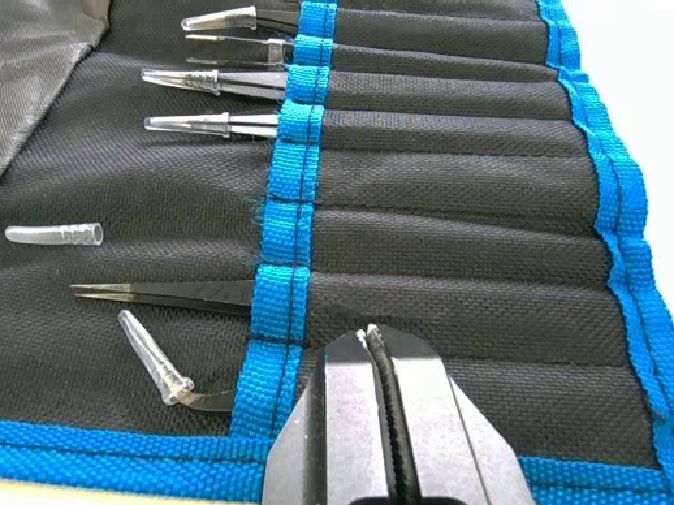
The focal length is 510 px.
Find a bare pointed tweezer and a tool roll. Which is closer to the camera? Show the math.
Bare pointed tweezer: pixel (268, 85), depth ≈ 15.3 cm
Tool roll: pixel (444, 194), depth ≈ 12.8 cm
Compare the depths: 12.8 < 15.3
Closer: tool roll
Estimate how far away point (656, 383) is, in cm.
10.3
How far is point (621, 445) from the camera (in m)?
0.096
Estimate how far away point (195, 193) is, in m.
0.130
